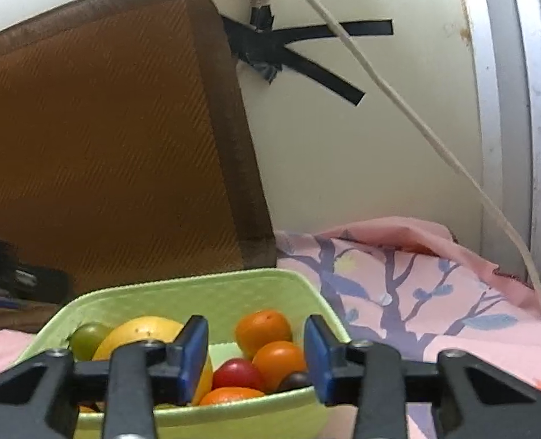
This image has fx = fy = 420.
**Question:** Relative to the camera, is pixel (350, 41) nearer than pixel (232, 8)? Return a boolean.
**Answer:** true

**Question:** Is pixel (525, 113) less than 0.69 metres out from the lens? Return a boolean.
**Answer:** true

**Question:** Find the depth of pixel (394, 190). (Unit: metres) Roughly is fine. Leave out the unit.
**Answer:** 0.47

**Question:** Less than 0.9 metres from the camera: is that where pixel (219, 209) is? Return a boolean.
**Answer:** true

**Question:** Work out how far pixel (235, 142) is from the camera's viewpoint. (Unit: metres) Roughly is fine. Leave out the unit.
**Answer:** 0.43

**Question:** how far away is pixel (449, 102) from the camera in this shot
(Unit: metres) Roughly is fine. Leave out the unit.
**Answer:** 0.46

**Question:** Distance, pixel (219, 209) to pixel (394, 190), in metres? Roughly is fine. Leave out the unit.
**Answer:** 0.20

